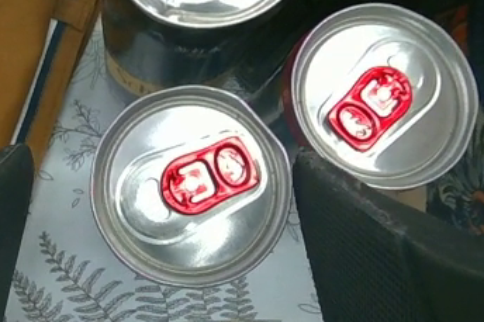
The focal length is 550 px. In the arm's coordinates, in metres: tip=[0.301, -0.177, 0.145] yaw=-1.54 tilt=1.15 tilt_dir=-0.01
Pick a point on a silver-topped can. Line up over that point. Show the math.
Silver-topped can: at (192, 191)
Spot straight below the gripper: (158, 161)
Error right in the image ≈ 0.008 m
Error up in the image ≈ -0.009 m
Image right, in the arm's axes = (cos(yaw), sin(yaw)) = (cos(-1.54), sin(-1.54)) = (0.031, -1.000)
Image up, in the arm's axes = (-sin(yaw), cos(yaw)) = (1.000, 0.031)
Move = error right × image right + error up × image up = 0.008 × (0.031, -1.000) + (-0.009) × (1.000, 0.031) = (-0.009, -0.008) m
Target = tip + move = (0.301, -0.177) + (-0.009, -0.008) = (0.292, -0.185) m
Distance to move = √((-0.009)² + (-0.008)²) = 0.012 m
Lined up already (within 0.02 m)? 0.012 < 0.02, so yes
